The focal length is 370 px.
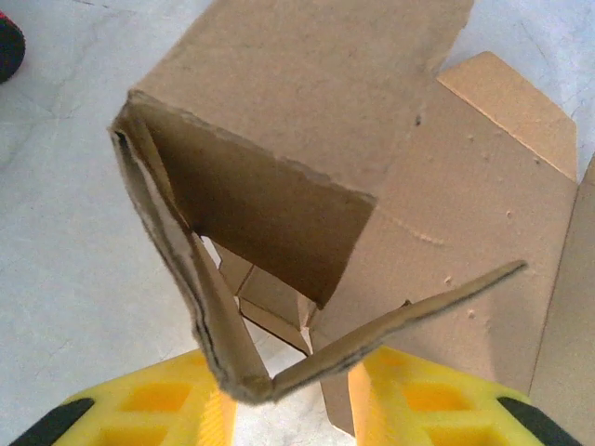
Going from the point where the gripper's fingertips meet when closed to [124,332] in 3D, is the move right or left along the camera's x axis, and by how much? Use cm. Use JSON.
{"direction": "left", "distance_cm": 7.6}

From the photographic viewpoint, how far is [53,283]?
158 mm

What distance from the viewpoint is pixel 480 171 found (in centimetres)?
23.9

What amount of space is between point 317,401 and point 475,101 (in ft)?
0.724

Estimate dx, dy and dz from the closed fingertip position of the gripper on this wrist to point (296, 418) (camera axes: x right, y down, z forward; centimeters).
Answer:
(0.1, 5.8, 8.1)

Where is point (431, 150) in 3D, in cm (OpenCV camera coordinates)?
(8.9, -4.7, 23.3)

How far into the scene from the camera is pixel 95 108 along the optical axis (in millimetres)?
181

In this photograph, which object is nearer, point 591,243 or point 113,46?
point 113,46

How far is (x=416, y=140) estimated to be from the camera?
231mm

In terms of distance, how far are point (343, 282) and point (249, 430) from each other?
0.084 m

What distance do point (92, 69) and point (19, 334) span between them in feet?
0.430

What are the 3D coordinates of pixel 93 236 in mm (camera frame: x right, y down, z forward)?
(-92, 6, 167)

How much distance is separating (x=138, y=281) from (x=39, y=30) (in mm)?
137

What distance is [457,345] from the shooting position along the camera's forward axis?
0.205 meters

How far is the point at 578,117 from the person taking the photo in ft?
0.943

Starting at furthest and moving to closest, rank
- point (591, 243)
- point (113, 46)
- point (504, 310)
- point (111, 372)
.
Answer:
point (591, 243)
point (504, 310)
point (113, 46)
point (111, 372)

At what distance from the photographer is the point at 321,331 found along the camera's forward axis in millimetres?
185

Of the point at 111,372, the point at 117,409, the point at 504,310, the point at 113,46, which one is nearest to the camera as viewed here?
the point at 117,409

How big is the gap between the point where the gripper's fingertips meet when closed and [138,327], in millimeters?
100

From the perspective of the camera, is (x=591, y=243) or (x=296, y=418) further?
(x=591, y=243)

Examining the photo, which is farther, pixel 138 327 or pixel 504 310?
pixel 504 310

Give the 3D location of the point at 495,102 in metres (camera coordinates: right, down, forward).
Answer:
(0.145, -0.087, 0.257)

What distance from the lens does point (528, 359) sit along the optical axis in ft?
0.707

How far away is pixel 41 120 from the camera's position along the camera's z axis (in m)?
0.172

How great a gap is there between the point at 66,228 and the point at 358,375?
0.484 feet

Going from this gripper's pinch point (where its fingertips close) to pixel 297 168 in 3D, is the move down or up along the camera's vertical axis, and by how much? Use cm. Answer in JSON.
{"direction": "up", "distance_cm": 4.4}

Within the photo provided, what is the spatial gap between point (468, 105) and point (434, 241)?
0.104 m
